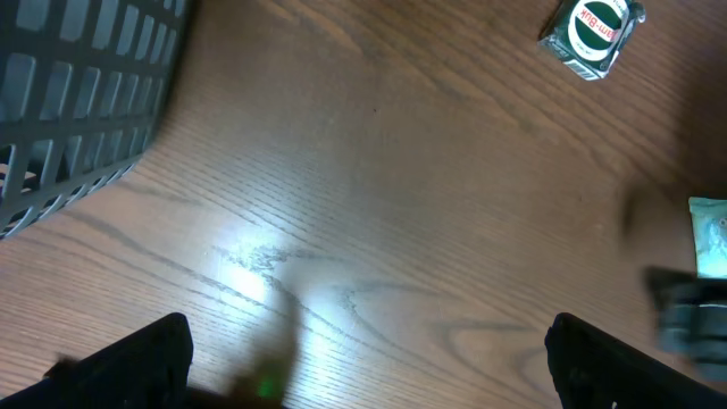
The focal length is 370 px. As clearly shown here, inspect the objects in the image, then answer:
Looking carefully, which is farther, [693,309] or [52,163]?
[693,309]

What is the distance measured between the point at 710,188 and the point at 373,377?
404 mm

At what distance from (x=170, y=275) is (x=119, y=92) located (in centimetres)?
20.1

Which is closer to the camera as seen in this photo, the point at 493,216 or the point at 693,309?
the point at 693,309

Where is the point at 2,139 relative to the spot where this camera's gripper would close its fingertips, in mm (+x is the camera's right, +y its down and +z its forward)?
(-138, -59, 44)

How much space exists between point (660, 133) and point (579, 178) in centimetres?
9.0

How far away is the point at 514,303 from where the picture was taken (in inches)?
15.41

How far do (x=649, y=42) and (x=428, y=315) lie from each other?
1.100ft

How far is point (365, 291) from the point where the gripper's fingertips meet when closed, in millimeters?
286

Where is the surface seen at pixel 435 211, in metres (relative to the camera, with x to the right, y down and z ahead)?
(0.068, 0.006, 0.362)

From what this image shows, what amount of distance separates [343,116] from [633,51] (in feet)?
0.907

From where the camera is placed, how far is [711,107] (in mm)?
357

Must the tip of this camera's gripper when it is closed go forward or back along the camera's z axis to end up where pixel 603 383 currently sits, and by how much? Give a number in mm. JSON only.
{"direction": "back", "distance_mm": 25}

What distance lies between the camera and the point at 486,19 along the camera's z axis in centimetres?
32.5

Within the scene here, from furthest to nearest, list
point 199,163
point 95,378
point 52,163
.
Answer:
point 199,163
point 52,163
point 95,378

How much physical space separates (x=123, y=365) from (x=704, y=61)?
490 mm

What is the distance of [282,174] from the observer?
1.127 feet

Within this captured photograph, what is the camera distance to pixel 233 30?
31.3 cm

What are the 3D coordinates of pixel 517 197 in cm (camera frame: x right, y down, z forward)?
(14.9, -0.8, 36.4)

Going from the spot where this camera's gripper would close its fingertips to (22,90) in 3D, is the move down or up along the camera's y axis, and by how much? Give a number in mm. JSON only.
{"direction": "up", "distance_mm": 78}

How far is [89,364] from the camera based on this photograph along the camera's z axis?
6.9 centimetres

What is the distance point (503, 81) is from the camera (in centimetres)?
33.8

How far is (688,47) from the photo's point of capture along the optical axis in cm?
34.3

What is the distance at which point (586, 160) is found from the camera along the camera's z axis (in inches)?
14.20

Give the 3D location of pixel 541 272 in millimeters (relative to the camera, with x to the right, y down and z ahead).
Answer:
(183, 70, 385)

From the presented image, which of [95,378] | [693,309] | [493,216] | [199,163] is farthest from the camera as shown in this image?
[493,216]

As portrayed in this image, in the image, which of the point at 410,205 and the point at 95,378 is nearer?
the point at 95,378
